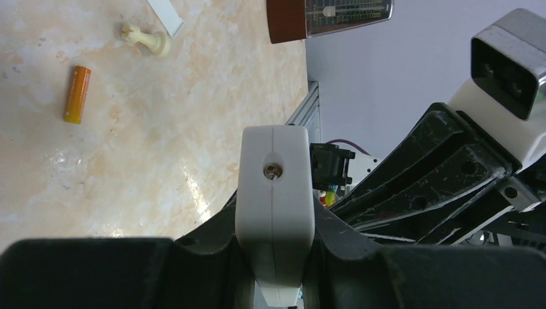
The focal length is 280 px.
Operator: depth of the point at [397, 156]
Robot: Maybe 17.8 cm.
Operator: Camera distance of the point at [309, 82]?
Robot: About 79.5 cm.
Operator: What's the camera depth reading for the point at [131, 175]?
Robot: That's 26.9 cm.
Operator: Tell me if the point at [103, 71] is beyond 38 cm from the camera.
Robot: No
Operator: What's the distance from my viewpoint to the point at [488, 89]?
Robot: I'd estimate 15.7 cm.
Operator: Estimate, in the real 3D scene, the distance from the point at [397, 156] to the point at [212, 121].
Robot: ~26.3 cm
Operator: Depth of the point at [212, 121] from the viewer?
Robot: Roughly 37.8 cm.
